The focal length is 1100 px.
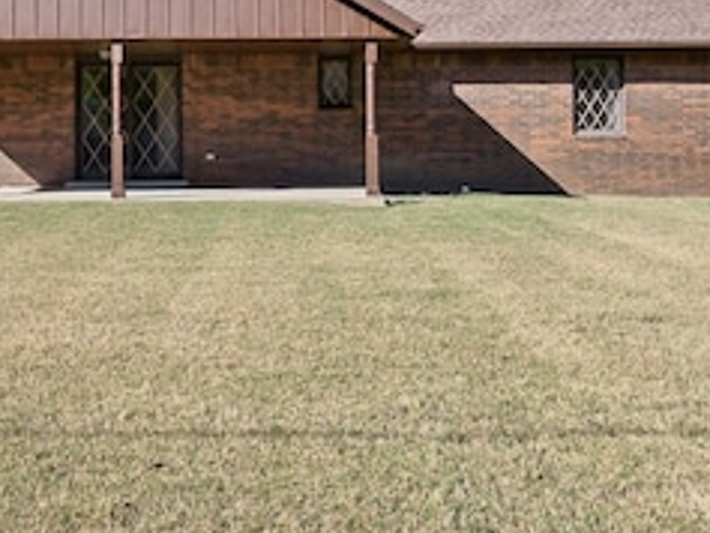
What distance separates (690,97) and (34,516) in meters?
16.4

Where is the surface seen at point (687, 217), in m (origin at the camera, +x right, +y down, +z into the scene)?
(4.28, -0.66, 14.35)

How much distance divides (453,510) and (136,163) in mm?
15438

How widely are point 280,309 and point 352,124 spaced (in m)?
10.9

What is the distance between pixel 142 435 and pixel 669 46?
15.2 meters

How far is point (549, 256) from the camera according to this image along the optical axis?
1036 centimetres

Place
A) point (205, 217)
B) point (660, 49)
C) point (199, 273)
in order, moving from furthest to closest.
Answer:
point (660, 49) > point (205, 217) > point (199, 273)

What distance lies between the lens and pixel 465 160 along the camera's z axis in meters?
18.2

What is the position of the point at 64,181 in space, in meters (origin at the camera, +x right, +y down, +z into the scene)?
(-4.90, -1.45, 18.38)

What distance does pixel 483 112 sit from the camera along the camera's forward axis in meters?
18.1

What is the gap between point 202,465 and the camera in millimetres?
4299

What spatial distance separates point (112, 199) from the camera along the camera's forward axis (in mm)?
15480

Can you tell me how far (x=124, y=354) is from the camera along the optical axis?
20.3 feet

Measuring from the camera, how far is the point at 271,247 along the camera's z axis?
11.0 metres

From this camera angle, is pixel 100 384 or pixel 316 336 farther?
pixel 316 336

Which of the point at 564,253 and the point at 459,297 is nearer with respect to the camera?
the point at 459,297

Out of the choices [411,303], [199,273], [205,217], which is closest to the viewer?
[411,303]

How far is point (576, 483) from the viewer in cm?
416

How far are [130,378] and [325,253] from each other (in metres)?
5.07

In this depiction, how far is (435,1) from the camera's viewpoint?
1874cm

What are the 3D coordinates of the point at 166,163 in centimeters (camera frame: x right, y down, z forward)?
(-321, -177, 1857)

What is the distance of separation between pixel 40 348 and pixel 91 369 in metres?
0.65

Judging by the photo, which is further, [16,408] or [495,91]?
[495,91]
